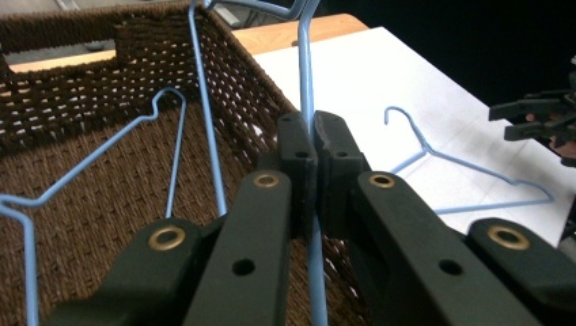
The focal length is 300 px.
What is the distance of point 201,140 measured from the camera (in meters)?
0.336

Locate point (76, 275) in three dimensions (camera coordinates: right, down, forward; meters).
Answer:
(-0.162, 0.086, 0.224)

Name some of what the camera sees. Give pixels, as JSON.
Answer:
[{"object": "blue hanger", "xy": [306, 61]}]

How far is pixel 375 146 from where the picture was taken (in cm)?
42.8

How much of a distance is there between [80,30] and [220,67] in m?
0.122

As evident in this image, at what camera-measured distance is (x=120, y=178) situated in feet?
0.922

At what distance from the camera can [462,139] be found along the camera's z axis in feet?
1.660

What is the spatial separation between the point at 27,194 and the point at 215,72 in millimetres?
203

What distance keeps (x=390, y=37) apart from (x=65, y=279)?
71.8cm

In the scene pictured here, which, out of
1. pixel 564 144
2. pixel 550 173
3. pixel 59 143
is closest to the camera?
pixel 59 143

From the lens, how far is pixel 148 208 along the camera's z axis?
272mm

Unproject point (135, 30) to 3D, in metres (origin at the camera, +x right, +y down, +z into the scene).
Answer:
(-0.142, -0.123, 0.272)

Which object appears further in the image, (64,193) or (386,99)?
(386,99)

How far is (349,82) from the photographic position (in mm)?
513

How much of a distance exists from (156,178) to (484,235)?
28.7 centimetres

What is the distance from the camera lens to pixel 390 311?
63 mm

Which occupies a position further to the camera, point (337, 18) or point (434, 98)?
point (337, 18)

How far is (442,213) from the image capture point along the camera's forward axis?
38.4cm
